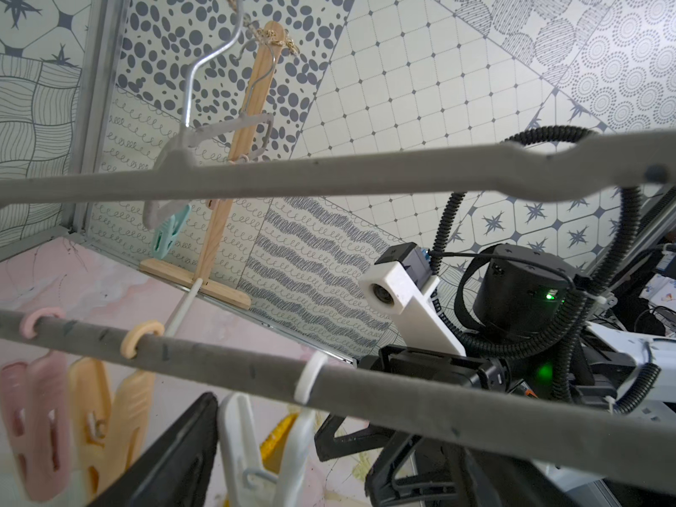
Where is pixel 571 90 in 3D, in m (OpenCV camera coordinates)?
(0.392, -0.257, 0.482)

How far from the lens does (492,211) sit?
1.858ft

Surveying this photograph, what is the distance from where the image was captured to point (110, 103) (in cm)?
48.6

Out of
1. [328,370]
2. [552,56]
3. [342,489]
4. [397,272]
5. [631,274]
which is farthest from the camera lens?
[631,274]

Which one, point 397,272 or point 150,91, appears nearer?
point 397,272

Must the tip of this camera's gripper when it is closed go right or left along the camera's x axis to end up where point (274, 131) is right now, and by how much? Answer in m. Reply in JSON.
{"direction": "left", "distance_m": 0.113}

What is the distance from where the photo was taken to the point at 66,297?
413 mm

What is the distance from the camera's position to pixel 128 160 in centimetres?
52.7

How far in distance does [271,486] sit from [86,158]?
647 millimetres

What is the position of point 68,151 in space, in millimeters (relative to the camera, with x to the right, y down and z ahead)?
(-475, -169, 484)

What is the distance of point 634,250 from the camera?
0.575m

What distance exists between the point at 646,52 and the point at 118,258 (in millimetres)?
974

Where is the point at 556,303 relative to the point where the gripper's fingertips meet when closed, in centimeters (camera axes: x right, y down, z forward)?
(15.2, -1.6, 10.3)

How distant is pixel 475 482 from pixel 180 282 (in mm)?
594

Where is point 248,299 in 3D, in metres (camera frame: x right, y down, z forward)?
(-0.194, 0.092, 0.611)

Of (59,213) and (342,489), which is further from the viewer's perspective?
(59,213)

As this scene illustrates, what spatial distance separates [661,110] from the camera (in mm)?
499

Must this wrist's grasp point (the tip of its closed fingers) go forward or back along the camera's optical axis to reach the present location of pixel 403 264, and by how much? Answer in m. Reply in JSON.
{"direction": "forward", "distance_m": 0.101}

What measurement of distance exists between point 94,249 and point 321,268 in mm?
430

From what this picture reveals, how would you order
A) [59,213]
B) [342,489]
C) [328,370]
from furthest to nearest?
[59,213], [342,489], [328,370]

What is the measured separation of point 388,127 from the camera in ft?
1.643

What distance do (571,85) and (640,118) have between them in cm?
14.5

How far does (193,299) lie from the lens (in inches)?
21.09

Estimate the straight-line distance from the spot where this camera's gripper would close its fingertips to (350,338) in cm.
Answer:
61.6

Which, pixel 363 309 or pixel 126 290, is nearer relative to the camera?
pixel 126 290

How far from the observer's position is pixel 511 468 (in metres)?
0.065

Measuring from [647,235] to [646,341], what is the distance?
1.446ft
